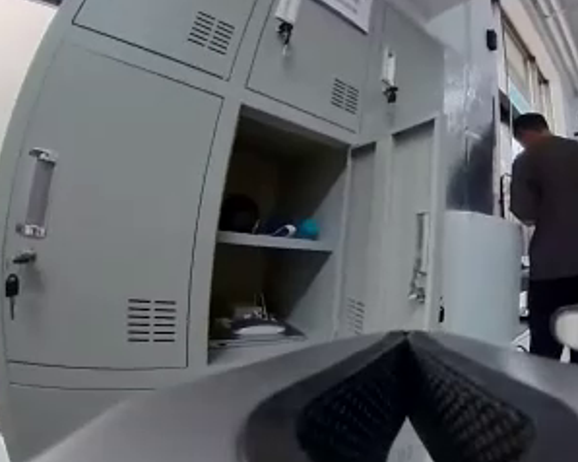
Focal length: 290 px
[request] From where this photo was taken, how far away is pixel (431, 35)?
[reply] ~74.3 centimeters
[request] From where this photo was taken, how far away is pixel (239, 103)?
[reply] ~48.7 centimeters
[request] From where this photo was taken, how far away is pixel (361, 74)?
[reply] ~60.7 centimeters
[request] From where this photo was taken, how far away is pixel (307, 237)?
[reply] ~67.2 centimeters
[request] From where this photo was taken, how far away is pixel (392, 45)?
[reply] ~65.4 centimeters
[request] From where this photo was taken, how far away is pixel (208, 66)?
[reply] ~45.9 centimeters
